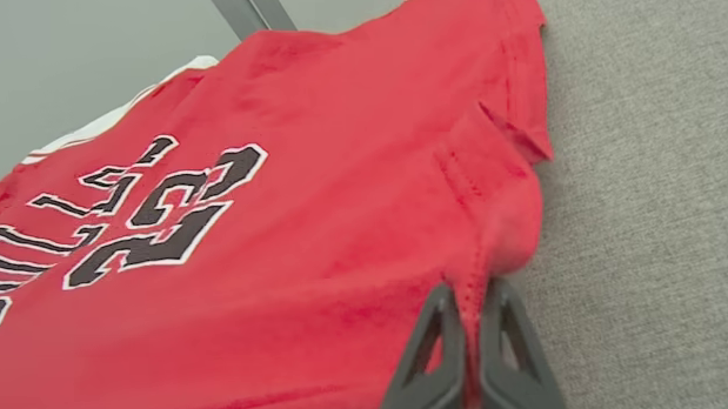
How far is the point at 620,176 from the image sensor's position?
19.1 cm

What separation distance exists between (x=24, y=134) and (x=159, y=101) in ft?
2.02

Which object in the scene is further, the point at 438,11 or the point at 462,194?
the point at 438,11

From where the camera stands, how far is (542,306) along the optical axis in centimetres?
17.2

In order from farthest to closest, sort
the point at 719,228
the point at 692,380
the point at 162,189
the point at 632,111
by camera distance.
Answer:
the point at 162,189
the point at 632,111
the point at 719,228
the point at 692,380

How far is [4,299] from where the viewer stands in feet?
0.93

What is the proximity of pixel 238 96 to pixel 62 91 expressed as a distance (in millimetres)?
620

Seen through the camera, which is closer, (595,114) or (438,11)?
(595,114)

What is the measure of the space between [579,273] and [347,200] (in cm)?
9.5

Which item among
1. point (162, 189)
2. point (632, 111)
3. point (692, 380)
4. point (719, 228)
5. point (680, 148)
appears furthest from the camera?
point (162, 189)

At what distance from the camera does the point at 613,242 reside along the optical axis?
175 millimetres

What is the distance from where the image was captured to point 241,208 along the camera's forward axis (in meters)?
0.26

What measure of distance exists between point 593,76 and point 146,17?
691mm

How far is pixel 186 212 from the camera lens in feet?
0.90

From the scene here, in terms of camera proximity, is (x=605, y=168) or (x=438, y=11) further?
(x=438, y=11)

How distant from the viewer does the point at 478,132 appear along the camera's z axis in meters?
0.22

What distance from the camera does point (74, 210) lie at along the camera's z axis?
33.7 cm

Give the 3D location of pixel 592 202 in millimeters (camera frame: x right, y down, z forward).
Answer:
(78, -1, 190)

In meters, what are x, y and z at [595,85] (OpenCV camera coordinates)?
(0.095, -0.049, 0.232)

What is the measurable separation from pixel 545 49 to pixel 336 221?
0.431 feet

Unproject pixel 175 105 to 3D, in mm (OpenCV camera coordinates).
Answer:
(-117, -62, 398)

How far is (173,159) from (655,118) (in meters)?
0.24

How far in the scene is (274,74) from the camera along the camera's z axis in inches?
14.17
